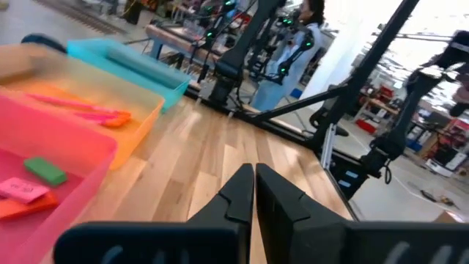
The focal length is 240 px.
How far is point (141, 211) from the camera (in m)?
0.302
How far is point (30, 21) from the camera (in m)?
3.013
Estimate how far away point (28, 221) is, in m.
0.235
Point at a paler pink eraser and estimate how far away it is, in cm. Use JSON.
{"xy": [21, 188], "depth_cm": 24.4}
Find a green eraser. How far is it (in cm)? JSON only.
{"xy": [45, 170], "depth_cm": 28.3}
